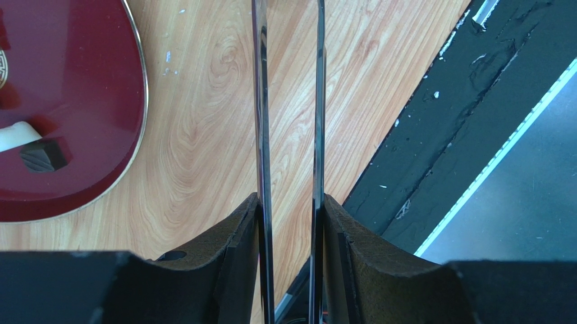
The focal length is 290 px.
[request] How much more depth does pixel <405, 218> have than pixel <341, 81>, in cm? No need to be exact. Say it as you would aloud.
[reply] seven centimetres
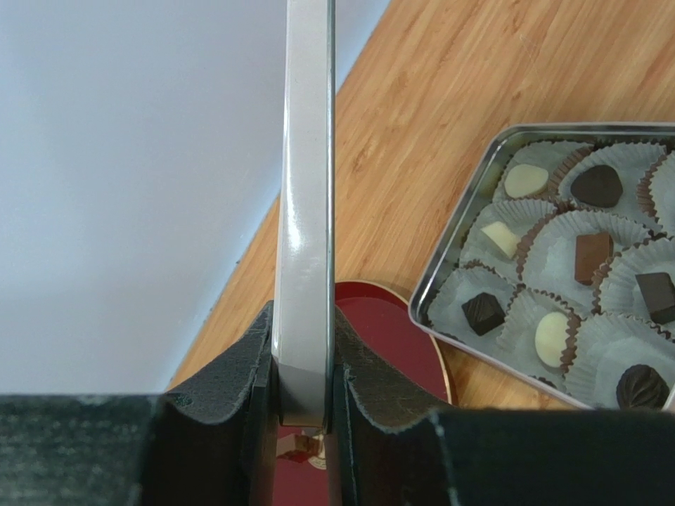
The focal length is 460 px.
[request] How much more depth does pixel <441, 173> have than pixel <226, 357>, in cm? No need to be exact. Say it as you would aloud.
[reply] forty centimetres
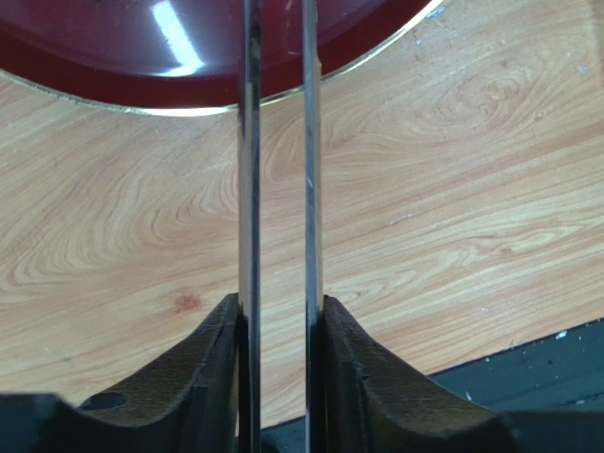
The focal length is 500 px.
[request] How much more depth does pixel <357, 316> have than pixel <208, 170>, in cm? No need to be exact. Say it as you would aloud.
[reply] five centimetres
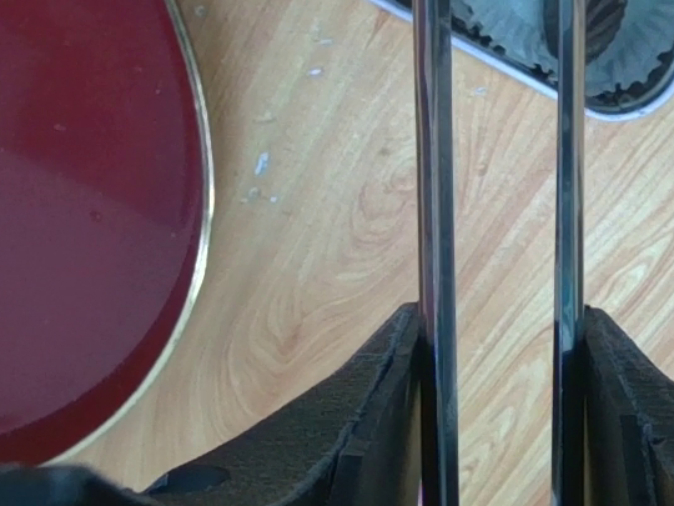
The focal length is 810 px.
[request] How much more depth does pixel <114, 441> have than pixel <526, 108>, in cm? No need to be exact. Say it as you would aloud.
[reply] nine centimetres
